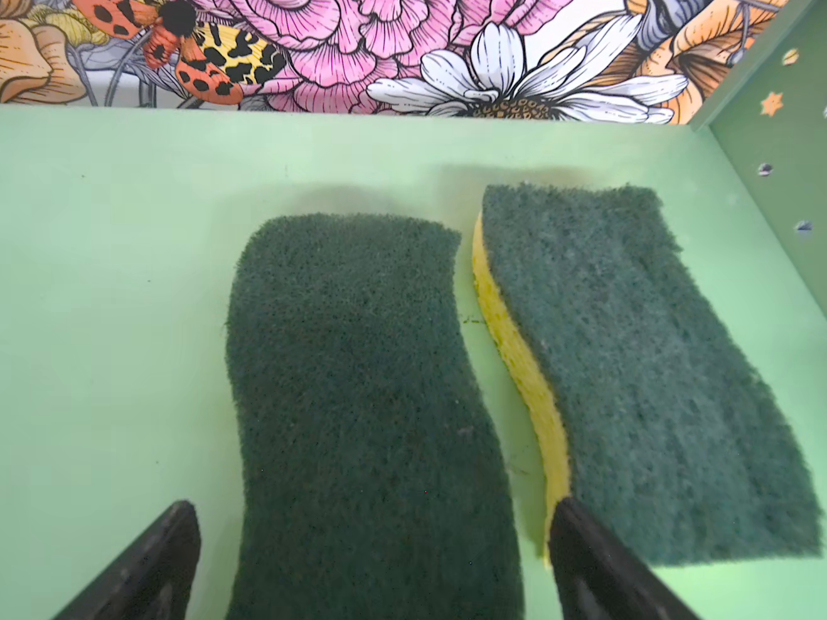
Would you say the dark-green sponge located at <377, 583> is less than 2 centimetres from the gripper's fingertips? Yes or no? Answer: yes
